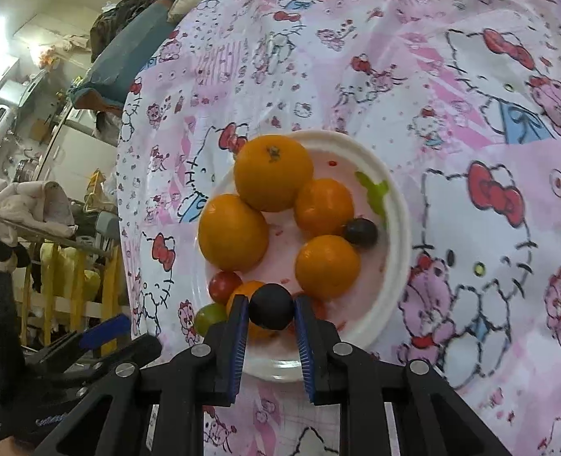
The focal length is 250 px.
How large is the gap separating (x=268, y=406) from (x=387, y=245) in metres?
0.156

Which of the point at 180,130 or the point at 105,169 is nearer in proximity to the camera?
the point at 180,130

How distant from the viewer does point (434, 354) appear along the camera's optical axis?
0.115 meters

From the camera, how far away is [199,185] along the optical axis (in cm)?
29.4

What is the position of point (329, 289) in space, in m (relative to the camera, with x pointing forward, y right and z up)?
(0.153, 0.031, -0.038)

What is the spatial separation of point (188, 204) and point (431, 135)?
25.9 cm

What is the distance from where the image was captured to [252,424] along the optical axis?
17.1cm

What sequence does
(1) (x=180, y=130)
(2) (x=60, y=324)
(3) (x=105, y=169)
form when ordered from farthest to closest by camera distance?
(3) (x=105, y=169) > (2) (x=60, y=324) > (1) (x=180, y=130)

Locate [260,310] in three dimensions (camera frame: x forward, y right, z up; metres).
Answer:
(0.116, -0.009, -0.039)

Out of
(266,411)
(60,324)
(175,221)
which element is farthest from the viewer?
(60,324)

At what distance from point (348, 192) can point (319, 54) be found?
0.183 meters

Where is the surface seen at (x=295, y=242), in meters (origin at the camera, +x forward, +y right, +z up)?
(0.206, 0.012, -0.011)

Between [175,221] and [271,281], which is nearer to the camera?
[271,281]

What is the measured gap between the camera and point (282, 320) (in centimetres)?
11.3

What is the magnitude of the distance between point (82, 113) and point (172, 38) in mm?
2341

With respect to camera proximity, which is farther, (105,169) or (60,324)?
(105,169)

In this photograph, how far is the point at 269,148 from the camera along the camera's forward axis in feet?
0.573

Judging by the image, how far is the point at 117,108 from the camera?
377 mm

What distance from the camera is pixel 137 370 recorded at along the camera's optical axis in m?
0.062

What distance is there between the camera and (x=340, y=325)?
158mm

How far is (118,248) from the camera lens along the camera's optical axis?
4.159ft

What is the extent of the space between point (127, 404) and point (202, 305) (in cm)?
17.4

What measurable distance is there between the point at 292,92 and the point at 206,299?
0.718 ft
